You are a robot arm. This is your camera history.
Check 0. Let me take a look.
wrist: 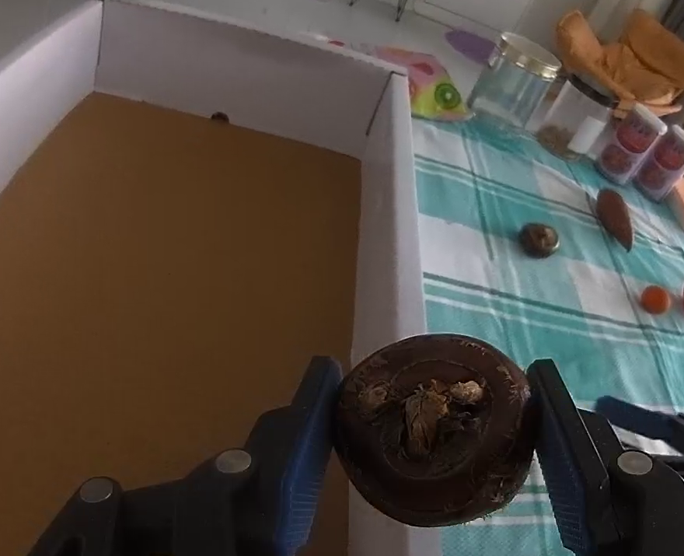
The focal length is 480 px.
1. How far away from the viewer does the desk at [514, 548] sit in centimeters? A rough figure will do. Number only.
25
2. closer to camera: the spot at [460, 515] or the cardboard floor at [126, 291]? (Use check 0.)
spot at [460, 515]
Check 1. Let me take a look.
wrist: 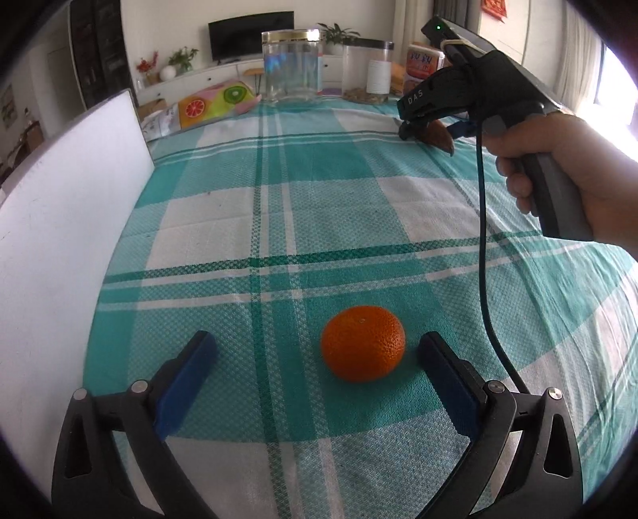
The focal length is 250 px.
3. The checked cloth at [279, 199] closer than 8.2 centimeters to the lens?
No.
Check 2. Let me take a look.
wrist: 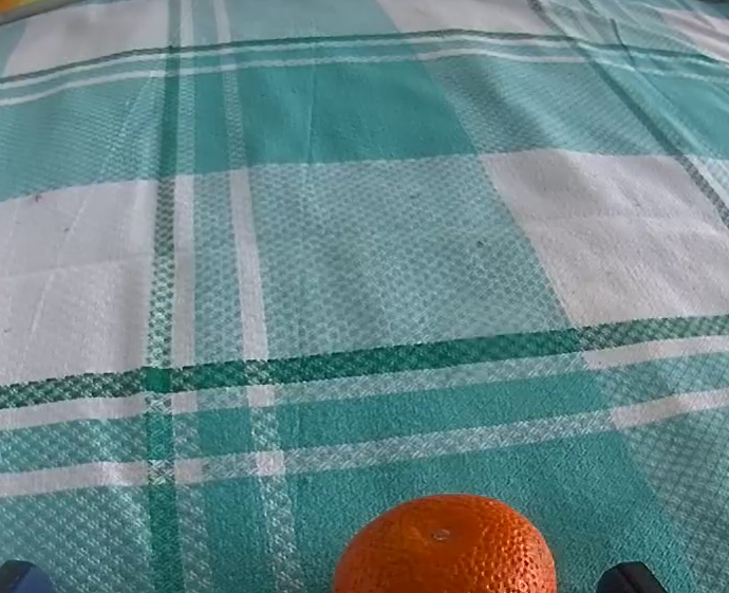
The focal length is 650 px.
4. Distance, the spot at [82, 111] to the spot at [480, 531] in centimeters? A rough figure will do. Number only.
20
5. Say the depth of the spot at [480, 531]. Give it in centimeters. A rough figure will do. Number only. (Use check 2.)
9
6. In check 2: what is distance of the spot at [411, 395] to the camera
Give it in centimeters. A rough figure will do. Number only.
14
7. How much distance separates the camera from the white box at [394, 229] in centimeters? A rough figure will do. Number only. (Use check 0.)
26
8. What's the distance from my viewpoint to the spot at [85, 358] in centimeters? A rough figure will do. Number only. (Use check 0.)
25
